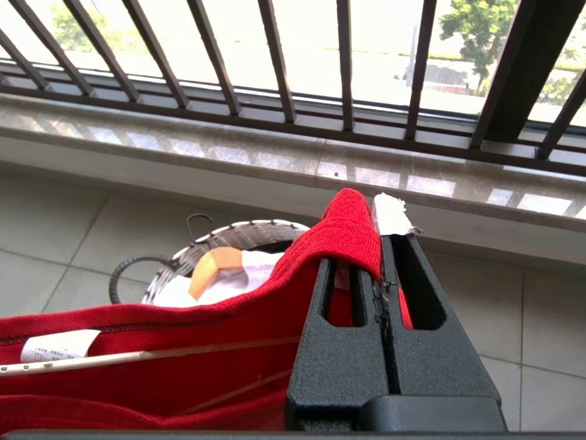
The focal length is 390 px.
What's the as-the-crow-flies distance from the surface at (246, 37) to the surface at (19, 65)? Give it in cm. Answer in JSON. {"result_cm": 58.4}
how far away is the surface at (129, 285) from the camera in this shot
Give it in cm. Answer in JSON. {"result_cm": 111.8}
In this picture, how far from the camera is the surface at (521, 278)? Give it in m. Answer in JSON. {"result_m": 0.938}
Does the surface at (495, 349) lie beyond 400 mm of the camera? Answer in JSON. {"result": true}
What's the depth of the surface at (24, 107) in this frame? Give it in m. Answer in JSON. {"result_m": 1.101}
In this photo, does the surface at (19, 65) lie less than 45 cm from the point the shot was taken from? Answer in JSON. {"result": false}
